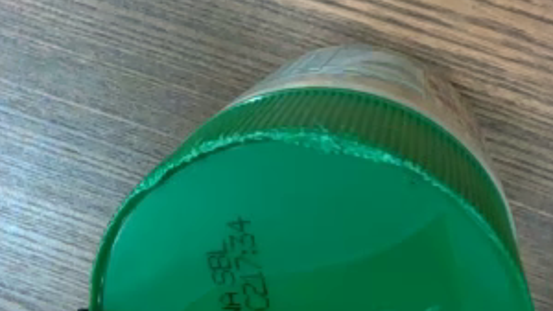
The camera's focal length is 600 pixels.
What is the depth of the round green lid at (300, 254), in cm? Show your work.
Actual size ≈ 5.6 cm
Opposite edges: (98, 254), (518, 254)
Size in pixels = 518 - 98 = 420 px
Distance = focal length · actual size / size in pixels = 600 · 5.6 / 420 = 8.0 cm
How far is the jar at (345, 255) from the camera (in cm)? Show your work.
Actual size ≈ 5.6 cm
Opposite edges: (98, 255), (517, 255)
Size in pixels = 517 - 98 = 419 px
Distance = focal length · actual size / size in pixels = 600 · 5.6 / 419 = 8.0 cm
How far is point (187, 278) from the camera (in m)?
0.082
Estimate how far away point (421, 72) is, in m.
0.142
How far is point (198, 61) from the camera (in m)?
0.165
